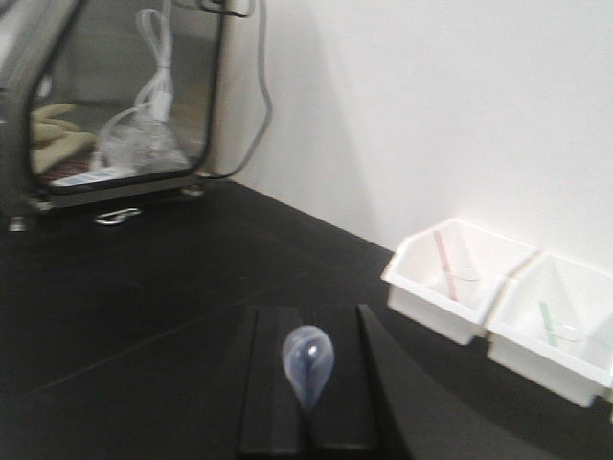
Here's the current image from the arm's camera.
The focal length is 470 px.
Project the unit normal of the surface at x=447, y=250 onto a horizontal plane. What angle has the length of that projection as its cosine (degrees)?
23
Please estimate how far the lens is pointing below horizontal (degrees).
21
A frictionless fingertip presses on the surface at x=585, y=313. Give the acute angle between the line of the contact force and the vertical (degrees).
82
